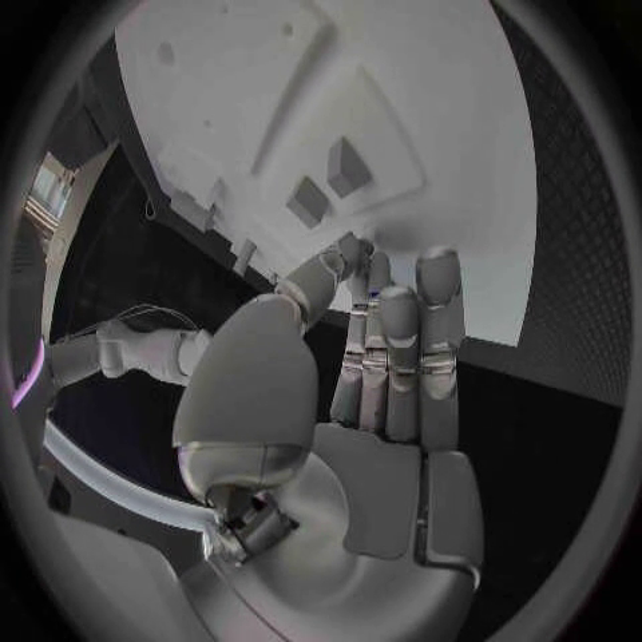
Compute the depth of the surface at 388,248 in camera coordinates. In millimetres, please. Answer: It's about 131 millimetres away.
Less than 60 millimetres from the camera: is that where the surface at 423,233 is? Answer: no
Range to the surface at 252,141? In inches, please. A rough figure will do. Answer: Approximately 3 inches.
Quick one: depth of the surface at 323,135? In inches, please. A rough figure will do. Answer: Maybe 3 inches.
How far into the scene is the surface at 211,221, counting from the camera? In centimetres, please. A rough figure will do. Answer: Approximately 24 centimetres.
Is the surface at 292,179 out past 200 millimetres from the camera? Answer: no
